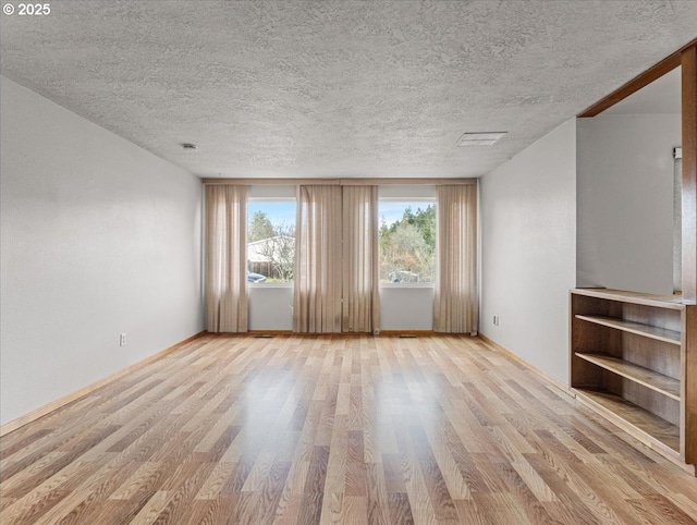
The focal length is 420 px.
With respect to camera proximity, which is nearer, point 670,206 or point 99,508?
point 99,508

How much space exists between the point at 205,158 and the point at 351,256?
2652mm

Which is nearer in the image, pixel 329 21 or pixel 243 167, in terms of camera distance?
pixel 329 21

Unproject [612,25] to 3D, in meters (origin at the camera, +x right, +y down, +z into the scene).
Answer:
(1.43, -1.28, 2.27)

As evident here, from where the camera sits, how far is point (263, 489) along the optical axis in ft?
7.16

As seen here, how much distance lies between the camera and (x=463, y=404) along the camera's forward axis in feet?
11.4

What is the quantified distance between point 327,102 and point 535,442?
292cm

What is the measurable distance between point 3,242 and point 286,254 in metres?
4.30

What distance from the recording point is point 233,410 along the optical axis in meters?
3.35

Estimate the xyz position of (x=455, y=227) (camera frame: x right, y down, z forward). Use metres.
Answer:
(1.72, -0.57, 6.73)

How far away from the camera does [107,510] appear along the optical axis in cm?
200

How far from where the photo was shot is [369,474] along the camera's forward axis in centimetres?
233

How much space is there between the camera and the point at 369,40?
8.02 ft

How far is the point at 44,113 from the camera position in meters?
3.33

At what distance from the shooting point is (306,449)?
8.68 feet

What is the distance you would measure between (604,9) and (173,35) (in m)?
2.31

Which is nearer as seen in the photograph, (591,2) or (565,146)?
(591,2)

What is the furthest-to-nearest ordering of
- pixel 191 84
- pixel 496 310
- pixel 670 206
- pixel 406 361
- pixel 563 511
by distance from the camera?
pixel 496 310, pixel 406 361, pixel 670 206, pixel 191 84, pixel 563 511

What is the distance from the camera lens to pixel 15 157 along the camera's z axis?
120 inches

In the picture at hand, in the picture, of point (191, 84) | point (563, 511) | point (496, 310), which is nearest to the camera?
point (563, 511)

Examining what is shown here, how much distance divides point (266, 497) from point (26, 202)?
279 cm

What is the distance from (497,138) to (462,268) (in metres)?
2.71

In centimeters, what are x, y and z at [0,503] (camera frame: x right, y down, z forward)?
(-171, 118, 206)
